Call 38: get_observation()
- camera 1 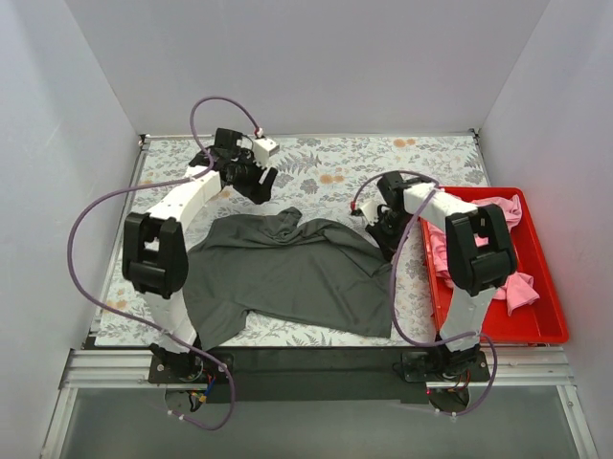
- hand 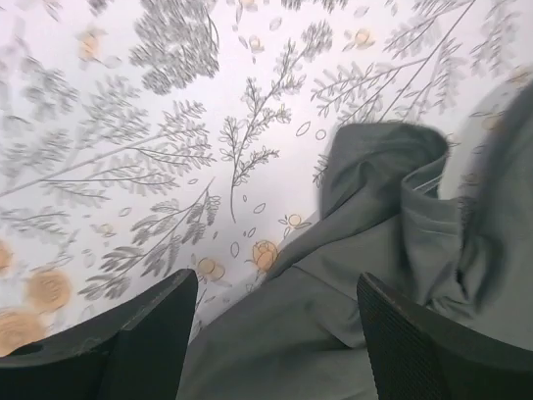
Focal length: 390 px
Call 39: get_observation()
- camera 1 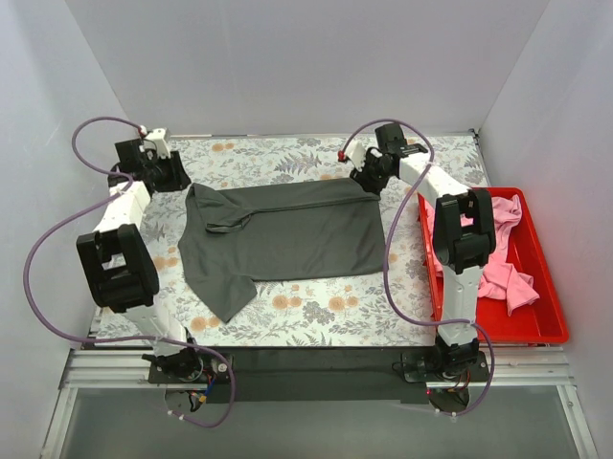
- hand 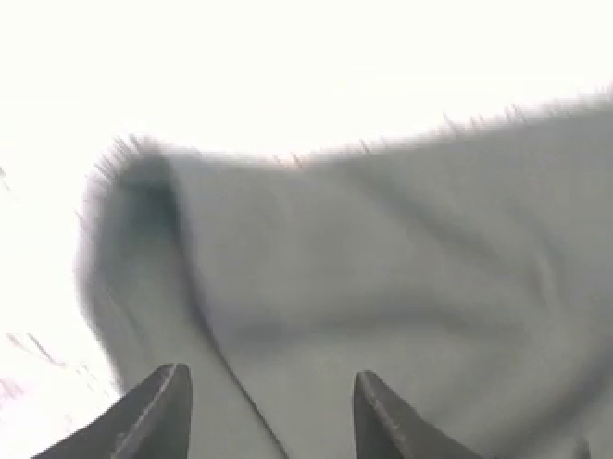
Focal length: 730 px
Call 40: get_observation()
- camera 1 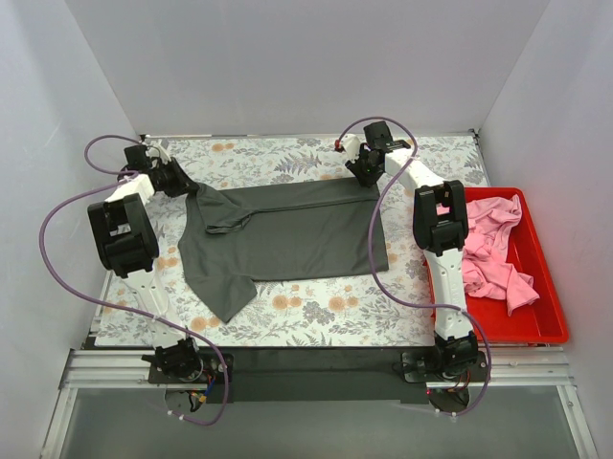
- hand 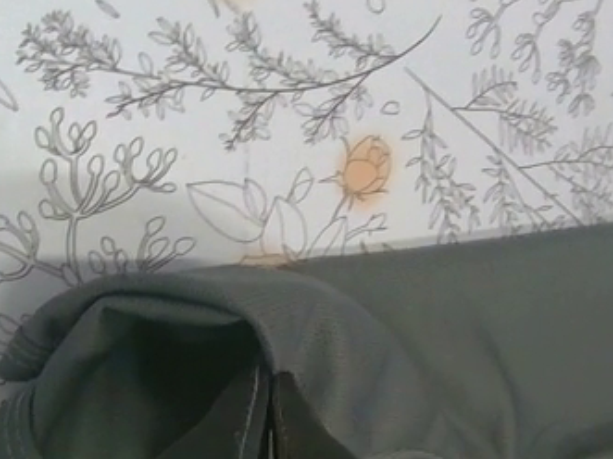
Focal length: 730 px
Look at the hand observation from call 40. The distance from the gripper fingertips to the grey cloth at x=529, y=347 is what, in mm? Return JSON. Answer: {"result_mm": 156}
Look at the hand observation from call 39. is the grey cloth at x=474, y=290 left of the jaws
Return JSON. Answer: {"result": false}
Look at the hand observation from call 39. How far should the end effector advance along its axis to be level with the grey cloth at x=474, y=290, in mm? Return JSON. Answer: {"result_mm": 108}
